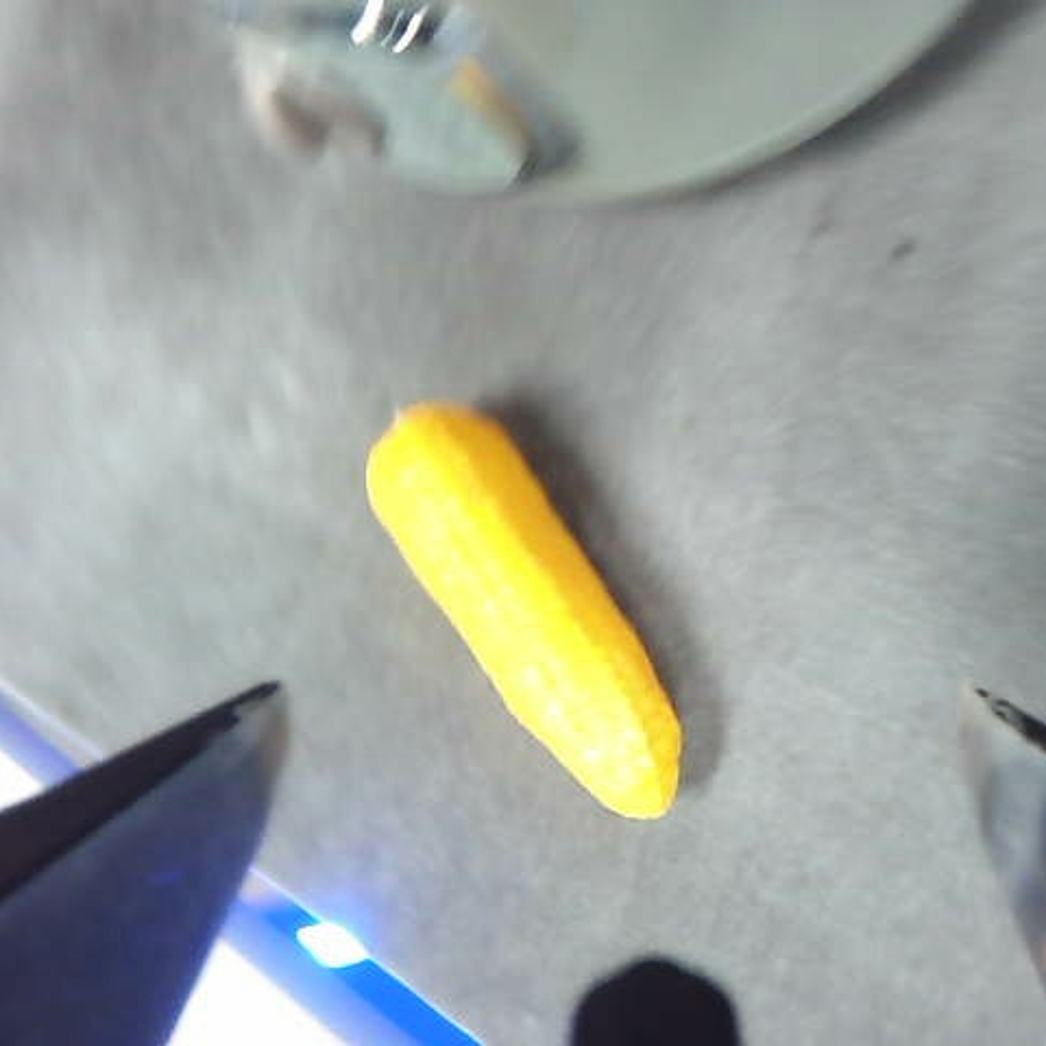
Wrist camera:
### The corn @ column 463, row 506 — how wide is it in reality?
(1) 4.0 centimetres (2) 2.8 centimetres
1

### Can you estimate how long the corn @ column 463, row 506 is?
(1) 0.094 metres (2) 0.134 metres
2

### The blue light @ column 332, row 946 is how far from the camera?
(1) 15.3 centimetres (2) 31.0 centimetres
2

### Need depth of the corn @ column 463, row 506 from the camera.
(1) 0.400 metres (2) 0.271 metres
2

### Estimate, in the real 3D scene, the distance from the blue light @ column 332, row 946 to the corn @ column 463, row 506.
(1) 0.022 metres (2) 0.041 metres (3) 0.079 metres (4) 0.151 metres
4

